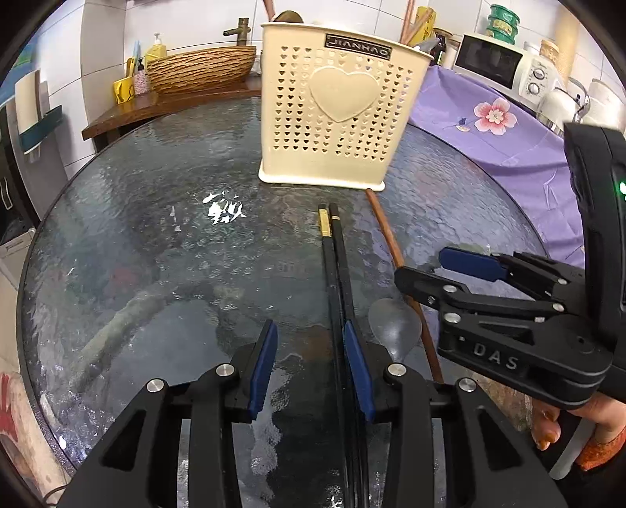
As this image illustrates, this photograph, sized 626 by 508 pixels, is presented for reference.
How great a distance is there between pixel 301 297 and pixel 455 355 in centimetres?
9.9

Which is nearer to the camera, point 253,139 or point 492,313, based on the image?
point 492,313

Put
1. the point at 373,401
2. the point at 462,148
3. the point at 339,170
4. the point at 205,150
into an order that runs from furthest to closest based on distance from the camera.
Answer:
the point at 462,148
the point at 205,150
the point at 339,170
the point at 373,401

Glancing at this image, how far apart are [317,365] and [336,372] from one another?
11 mm

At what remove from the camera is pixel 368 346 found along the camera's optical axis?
0.091 metres

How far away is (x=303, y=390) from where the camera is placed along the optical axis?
11.6 cm

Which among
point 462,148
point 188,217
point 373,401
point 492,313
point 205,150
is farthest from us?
point 462,148

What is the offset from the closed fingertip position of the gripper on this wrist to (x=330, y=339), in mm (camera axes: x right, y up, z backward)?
(11, -10, -7)

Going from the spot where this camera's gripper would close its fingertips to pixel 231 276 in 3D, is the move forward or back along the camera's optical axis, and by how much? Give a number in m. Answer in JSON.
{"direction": "forward", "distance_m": 0.026}

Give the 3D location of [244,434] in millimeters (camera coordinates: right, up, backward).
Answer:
(-35, -87, -96)

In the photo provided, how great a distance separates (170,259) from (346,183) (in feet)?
0.588

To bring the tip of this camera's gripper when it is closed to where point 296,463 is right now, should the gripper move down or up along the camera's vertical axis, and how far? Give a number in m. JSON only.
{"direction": "down", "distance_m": 0.066}

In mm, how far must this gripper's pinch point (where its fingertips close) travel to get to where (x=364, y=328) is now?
36

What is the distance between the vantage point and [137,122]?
485 millimetres

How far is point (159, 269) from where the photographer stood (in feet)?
0.493

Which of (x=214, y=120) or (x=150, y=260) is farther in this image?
(x=214, y=120)

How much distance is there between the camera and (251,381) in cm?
7.2

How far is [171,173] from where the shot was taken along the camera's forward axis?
0.755 feet

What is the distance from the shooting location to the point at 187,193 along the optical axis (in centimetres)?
20.8

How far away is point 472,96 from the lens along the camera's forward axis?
1.857ft

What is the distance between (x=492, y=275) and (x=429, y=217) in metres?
0.112

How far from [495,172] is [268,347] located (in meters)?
0.753

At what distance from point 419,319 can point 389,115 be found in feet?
0.562

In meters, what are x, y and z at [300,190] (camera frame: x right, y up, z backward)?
(-0.012, 0.072, -0.229)

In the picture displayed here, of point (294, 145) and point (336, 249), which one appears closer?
point (336, 249)

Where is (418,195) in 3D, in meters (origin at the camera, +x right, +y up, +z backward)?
(0.126, 0.080, -0.259)

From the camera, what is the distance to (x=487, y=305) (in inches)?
3.47
